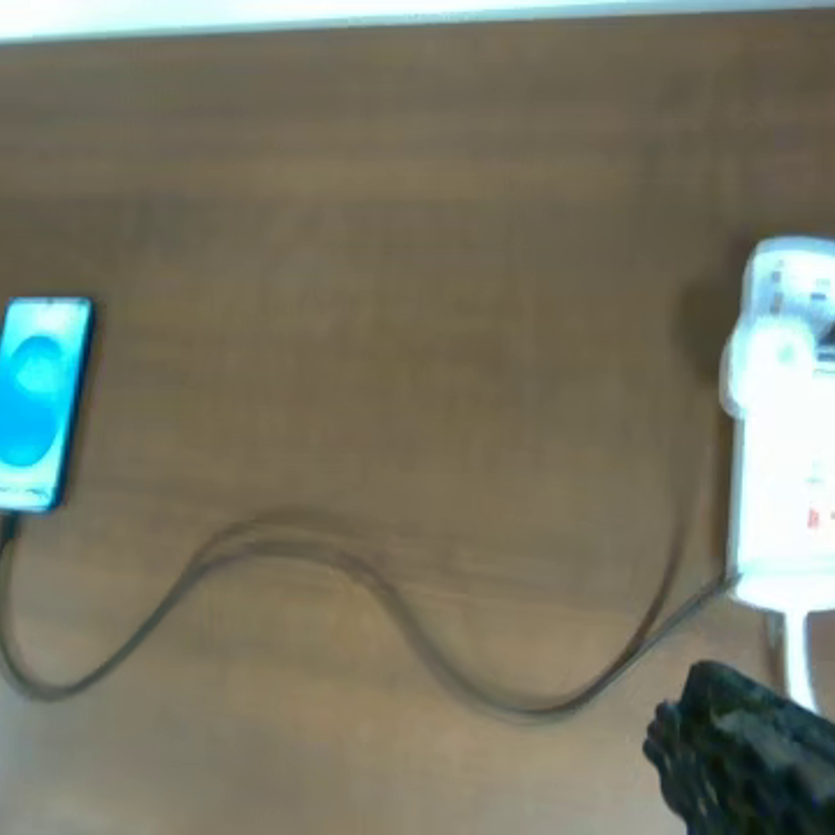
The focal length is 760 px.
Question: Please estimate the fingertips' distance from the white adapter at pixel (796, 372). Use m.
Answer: 0.394 m.

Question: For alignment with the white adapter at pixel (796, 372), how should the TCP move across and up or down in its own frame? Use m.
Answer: Right by 0.248 m, then down by 0.072 m.

